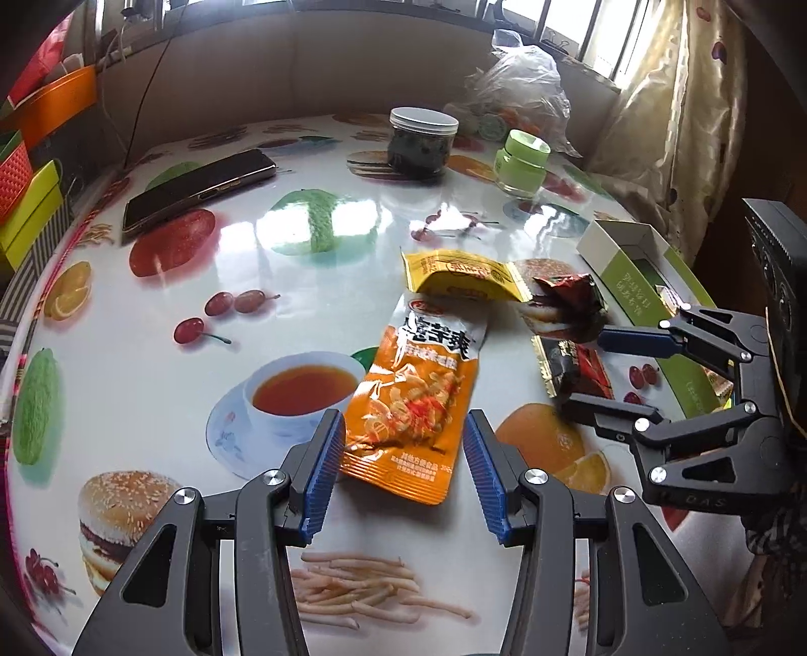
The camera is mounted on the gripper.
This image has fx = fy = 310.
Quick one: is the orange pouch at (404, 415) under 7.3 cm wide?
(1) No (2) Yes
2

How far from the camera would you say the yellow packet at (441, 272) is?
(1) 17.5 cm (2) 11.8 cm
1

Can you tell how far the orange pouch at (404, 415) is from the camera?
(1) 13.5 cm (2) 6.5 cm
1

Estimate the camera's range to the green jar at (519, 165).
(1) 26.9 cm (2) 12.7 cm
1

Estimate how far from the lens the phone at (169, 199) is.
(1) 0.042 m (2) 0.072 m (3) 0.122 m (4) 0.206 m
4

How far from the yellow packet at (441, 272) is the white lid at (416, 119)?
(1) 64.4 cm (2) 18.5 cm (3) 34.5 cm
2

